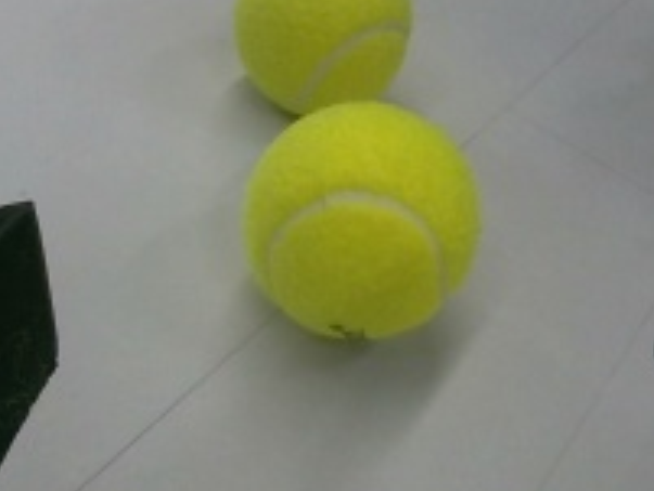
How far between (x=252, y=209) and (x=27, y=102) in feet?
0.410

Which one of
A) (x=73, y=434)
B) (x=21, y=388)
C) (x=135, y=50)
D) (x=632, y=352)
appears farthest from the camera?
(x=135, y=50)

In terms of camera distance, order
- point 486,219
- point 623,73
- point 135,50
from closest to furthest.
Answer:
point 486,219, point 135,50, point 623,73

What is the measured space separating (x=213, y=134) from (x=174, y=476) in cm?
13.5

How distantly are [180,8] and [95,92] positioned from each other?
7.0 cm

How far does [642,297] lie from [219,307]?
14.8cm

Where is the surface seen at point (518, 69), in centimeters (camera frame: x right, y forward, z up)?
(8.8, 33.3, 8.0)

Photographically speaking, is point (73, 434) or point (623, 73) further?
point (623, 73)

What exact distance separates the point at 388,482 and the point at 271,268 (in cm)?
6.6

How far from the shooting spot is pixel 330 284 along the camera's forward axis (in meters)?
0.179

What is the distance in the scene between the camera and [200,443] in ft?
0.609

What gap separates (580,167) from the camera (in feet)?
0.960

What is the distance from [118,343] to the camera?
0.664 ft

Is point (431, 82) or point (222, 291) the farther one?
point (431, 82)

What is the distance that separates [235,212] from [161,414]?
80 mm

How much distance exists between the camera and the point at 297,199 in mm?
178

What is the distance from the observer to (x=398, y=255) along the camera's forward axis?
0.574 feet

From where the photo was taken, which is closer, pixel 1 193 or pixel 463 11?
pixel 1 193

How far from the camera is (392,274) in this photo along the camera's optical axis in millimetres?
176

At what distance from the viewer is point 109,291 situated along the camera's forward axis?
21.4 centimetres

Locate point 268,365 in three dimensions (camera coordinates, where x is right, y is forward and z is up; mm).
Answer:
(-17, 206, -36)

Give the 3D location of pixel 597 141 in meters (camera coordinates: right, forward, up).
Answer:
(0.115, 0.307, 0.044)

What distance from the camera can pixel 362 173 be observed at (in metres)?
0.175
